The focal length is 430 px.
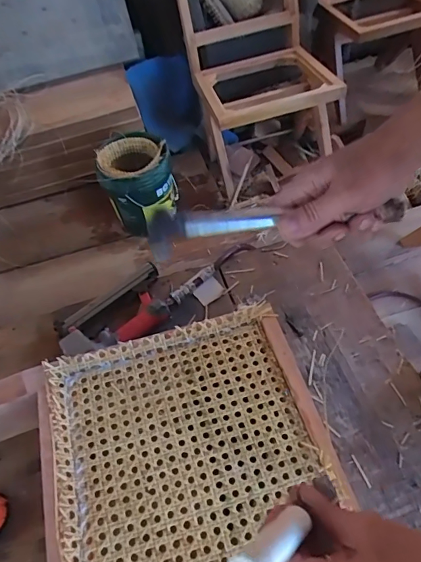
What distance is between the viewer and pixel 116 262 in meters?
1.670

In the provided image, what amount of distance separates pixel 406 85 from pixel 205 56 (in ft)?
4.043

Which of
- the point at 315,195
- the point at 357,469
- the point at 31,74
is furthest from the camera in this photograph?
the point at 31,74

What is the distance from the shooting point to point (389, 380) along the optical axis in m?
0.619

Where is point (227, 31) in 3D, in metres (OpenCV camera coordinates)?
(0.066, -0.985, 1.700)

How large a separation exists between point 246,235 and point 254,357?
1.279 metres

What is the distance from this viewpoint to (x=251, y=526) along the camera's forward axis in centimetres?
43.0

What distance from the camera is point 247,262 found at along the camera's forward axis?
76.2 centimetres

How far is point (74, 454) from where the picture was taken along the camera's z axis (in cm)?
47.5

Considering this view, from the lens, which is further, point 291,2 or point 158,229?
point 291,2

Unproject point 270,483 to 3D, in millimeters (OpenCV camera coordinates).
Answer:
(63, 213, 453)

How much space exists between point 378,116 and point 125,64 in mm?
1295

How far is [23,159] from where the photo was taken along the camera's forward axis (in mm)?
1576

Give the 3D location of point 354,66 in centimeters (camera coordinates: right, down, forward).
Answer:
(81.9, -122.0, 245.5)

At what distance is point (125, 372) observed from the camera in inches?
20.84

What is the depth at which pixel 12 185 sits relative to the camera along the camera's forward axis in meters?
1.642

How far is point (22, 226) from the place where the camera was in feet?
5.372

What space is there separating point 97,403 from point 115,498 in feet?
0.353

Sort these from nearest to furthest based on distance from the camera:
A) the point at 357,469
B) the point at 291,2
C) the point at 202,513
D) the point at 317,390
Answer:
the point at 202,513 < the point at 357,469 < the point at 317,390 < the point at 291,2

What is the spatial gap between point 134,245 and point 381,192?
1.404 meters

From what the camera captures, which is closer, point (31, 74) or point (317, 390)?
point (317, 390)

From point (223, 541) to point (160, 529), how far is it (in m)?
0.063

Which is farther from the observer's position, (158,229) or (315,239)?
(158,229)
